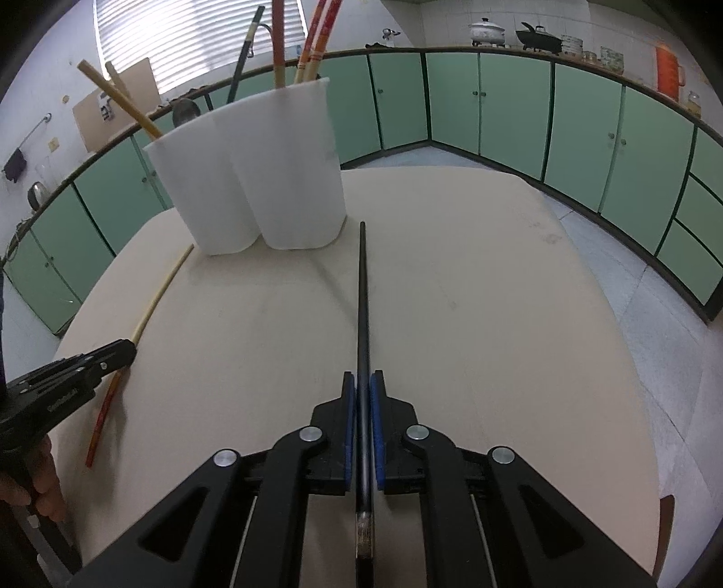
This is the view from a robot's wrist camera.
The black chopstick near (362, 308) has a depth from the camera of 157 millimeters.
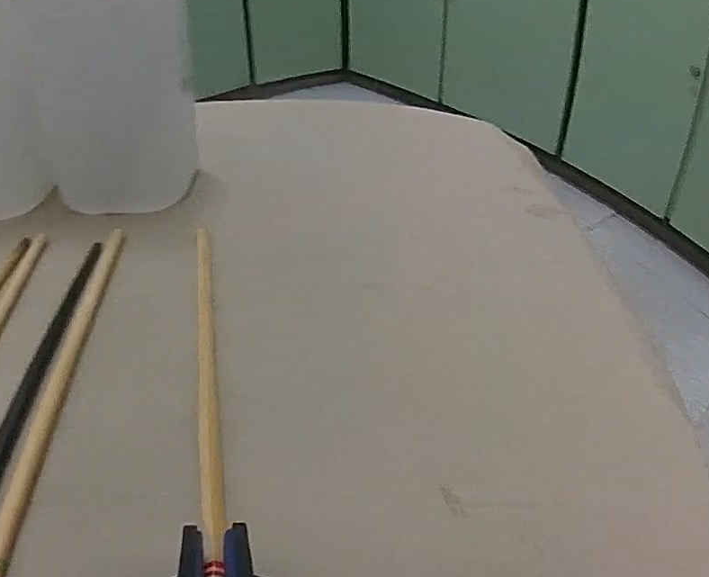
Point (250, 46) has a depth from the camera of 1770 millimeters.
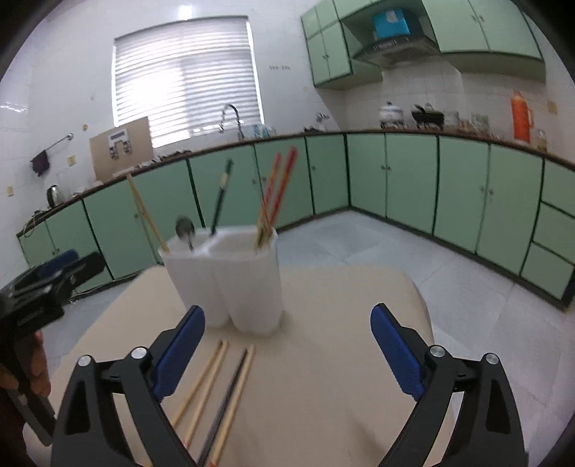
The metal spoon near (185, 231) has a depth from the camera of 285 millimeters.
